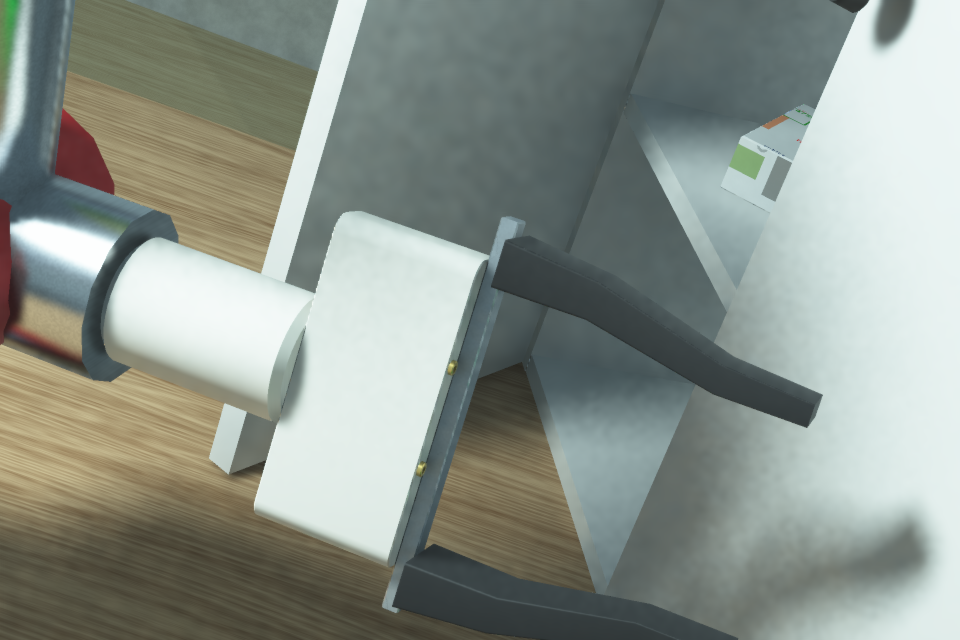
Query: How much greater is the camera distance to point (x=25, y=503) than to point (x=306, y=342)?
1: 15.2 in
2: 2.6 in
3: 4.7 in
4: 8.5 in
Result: 4: 8.5 in
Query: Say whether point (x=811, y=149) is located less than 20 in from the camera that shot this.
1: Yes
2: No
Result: 2: No
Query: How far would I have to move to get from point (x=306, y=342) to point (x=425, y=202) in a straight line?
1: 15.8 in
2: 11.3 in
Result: 2: 11.3 in
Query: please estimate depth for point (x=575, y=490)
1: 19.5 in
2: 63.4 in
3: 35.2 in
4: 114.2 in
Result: 3: 35.2 in
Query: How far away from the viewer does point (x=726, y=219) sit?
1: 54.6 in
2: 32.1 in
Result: 2: 32.1 in
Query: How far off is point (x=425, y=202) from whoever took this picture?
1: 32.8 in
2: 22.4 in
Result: 1: 32.8 in
